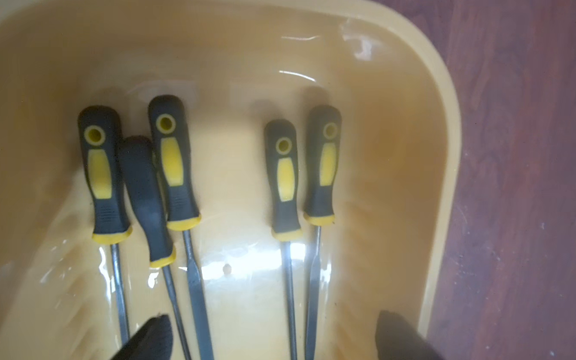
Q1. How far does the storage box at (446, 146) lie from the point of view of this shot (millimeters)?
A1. roughly 109 mm

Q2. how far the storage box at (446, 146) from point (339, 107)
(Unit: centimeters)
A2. roughly 6.6 cm

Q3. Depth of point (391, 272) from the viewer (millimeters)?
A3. roughly 147 mm

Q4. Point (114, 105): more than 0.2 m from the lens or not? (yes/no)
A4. no

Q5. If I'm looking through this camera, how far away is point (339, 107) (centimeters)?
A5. roughly 16.1 cm

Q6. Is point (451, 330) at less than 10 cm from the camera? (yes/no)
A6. no

